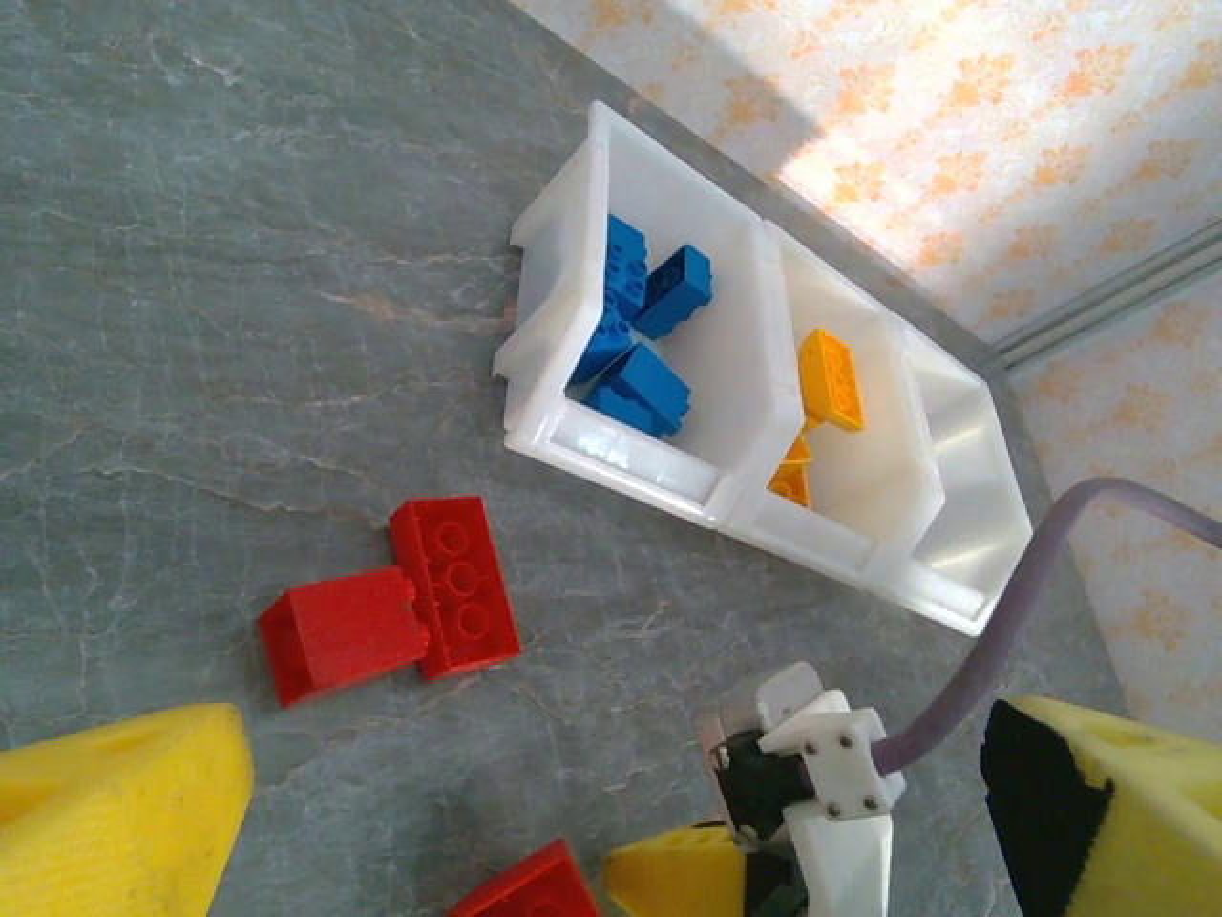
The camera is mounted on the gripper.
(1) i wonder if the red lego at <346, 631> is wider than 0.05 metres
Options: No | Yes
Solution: No
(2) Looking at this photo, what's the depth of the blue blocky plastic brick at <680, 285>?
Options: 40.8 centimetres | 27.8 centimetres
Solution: 40.8 centimetres
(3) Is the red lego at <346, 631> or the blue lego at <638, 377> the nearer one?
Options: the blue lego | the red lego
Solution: the red lego
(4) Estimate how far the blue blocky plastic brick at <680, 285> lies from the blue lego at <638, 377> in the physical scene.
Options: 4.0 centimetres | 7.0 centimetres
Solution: 7.0 centimetres
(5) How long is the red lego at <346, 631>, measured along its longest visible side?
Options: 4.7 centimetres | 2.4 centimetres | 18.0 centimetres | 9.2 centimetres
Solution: 4.7 centimetres
